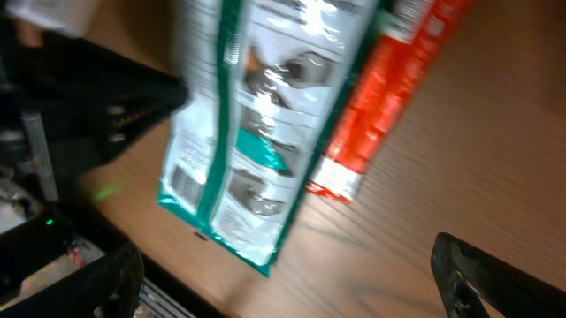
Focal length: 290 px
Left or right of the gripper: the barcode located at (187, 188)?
left
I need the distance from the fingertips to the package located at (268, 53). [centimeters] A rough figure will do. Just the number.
14
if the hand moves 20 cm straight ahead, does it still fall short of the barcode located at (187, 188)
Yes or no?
no
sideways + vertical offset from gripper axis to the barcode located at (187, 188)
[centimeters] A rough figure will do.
left by 9, down by 7
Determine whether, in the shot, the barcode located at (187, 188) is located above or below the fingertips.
above
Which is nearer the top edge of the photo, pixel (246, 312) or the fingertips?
the fingertips
